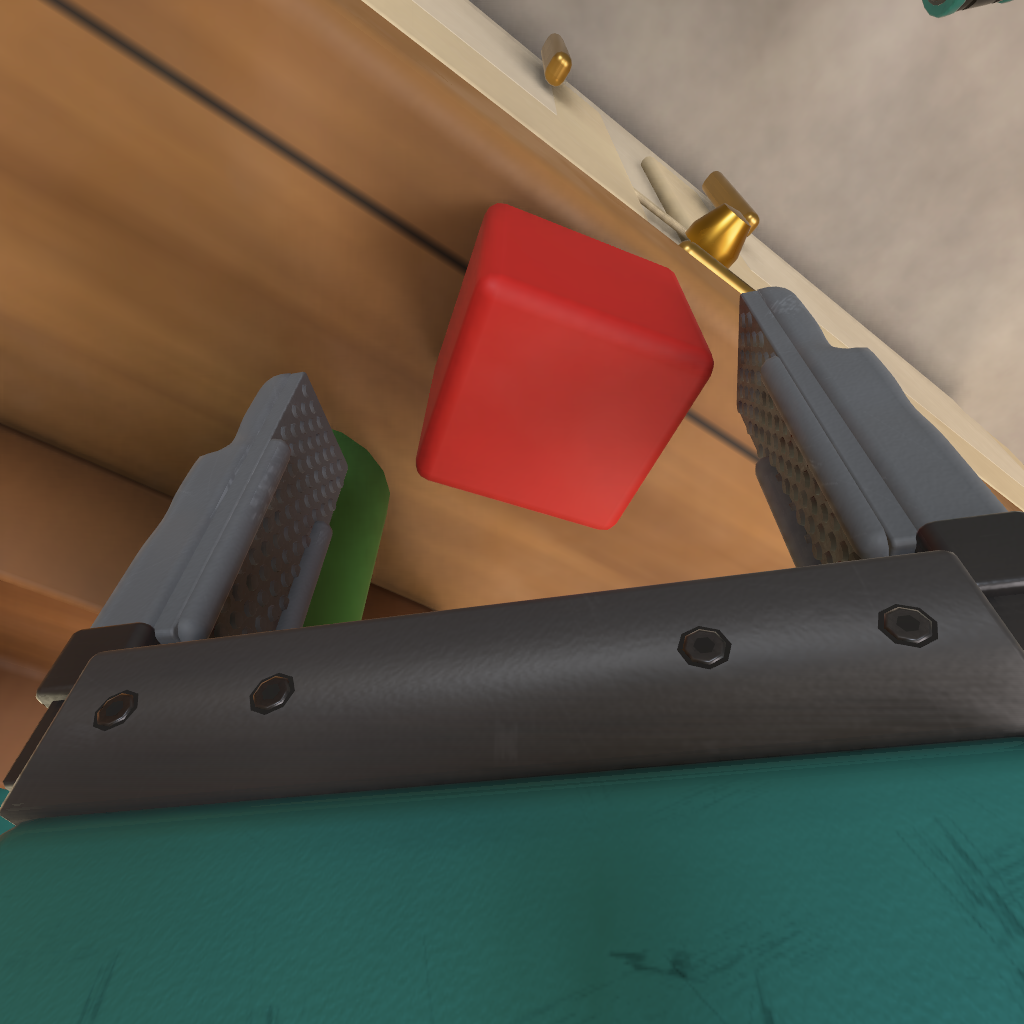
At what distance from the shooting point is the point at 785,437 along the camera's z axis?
117mm

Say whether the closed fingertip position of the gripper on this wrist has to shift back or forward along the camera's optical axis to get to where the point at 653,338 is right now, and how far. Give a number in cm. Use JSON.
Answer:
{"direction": "back", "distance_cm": 2.6}

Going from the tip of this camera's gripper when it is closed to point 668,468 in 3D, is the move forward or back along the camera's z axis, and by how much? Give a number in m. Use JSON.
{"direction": "forward", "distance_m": 0.054}

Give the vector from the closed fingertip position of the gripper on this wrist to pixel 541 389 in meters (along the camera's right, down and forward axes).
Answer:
(0.003, 0.004, -0.021)

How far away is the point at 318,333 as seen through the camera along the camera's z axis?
0.580 feet

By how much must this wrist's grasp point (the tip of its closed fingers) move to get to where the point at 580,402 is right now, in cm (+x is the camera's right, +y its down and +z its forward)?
(1.1, 0.6, -1.9)

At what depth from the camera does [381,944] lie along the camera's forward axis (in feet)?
0.154

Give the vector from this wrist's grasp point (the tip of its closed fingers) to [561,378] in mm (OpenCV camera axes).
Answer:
(7, 2, -22)

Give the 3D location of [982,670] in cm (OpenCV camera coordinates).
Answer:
(3.9, 1.3, 5.4)

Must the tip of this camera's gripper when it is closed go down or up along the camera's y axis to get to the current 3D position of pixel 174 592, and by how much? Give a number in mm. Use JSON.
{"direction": "down", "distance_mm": 41}

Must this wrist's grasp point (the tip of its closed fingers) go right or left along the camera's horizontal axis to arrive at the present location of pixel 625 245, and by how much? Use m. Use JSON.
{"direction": "right", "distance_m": 0.025}

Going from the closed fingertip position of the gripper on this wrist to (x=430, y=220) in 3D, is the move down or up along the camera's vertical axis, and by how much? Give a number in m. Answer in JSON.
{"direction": "up", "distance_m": 0.042}

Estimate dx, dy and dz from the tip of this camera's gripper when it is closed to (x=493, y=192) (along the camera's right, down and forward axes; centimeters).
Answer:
(-0.7, -4.6, 0.2)

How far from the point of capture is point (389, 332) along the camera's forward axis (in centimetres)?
17.6

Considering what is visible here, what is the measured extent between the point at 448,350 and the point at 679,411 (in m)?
0.050

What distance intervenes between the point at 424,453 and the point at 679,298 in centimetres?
6.6

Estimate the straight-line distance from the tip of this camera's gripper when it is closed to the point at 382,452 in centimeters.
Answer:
6.8

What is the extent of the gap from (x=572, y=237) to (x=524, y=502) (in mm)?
62

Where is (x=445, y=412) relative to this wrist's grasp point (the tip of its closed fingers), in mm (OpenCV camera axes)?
(-16, 8, -16)

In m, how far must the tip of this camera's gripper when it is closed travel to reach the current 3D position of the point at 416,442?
0.059
